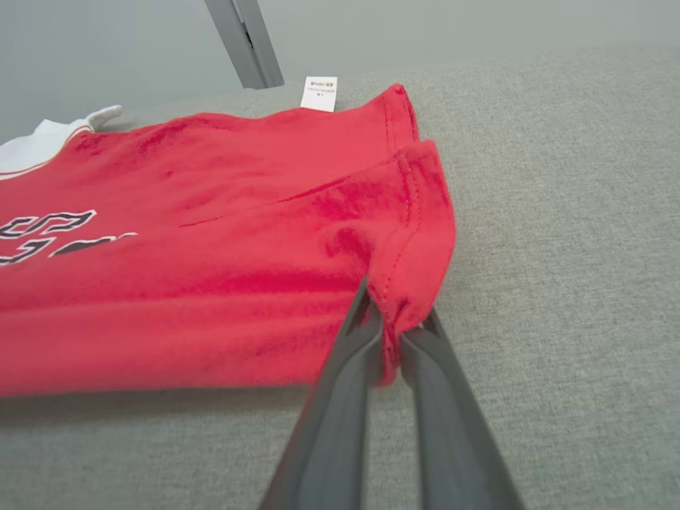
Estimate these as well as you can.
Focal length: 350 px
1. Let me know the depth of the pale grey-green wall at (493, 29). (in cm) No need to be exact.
roughly 54cm
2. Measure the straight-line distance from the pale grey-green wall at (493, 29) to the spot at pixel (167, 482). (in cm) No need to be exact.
roughly 68cm
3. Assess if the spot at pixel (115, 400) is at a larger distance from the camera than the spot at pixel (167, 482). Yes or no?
yes
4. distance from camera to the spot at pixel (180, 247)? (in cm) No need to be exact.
roughly 18cm
